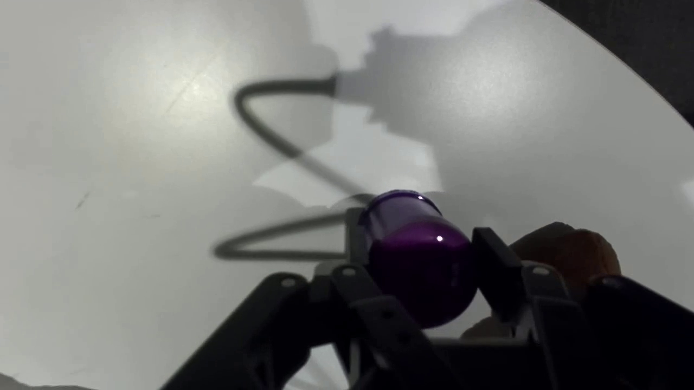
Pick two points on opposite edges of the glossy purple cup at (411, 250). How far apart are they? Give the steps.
Real span ~ 6.4 cm
Edges: (366, 208), (469, 305)
Span in the image = sqrt((469 - 366)**2 + (305 - 208)**2) = 141 px
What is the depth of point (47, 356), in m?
0.22
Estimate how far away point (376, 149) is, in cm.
19.4
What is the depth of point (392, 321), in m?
0.09
